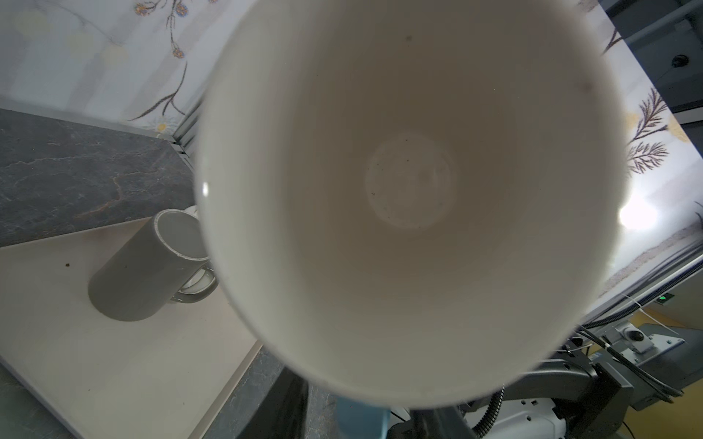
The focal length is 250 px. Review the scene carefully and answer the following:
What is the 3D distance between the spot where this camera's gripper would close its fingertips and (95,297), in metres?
0.354

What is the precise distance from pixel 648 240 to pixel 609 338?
0.247 m

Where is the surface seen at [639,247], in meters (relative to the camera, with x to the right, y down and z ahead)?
(0.692, 0.071, 0.606)

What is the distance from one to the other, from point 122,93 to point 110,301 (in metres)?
0.417

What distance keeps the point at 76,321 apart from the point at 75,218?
13.9cm

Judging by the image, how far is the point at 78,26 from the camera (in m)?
0.368

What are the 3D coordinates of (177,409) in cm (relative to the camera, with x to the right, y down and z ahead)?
(-20.9, 20.7, 28.2)

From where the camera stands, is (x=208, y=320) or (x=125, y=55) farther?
(x=125, y=55)

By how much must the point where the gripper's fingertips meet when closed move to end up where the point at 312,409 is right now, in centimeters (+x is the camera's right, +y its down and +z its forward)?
(-8.4, 27.4, 34.8)

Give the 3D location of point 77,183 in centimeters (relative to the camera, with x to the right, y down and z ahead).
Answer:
(-40.4, -4.4, 35.1)

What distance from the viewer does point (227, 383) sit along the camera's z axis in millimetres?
344

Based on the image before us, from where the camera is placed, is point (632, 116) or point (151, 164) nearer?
point (151, 164)

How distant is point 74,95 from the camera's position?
425 millimetres

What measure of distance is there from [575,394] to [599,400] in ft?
0.108

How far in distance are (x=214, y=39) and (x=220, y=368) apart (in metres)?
0.608

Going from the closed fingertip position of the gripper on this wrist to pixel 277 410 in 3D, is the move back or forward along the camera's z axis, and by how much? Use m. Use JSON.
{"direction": "back", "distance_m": 0.031}

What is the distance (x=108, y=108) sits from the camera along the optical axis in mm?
483

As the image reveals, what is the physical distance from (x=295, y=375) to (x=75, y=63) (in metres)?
0.611

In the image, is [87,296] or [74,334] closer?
[74,334]

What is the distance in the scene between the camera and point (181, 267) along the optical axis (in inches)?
11.02

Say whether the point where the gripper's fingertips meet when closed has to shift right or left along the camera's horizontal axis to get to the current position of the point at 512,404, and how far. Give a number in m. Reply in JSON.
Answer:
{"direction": "right", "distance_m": 0.178}

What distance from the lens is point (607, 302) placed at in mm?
625

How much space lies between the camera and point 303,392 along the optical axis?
7.9cm

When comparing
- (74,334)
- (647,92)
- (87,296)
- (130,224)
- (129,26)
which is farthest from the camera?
(647,92)

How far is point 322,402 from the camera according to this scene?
1.543ft

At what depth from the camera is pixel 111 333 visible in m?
0.277

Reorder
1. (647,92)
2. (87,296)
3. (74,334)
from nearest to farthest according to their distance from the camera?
(74,334) → (87,296) → (647,92)
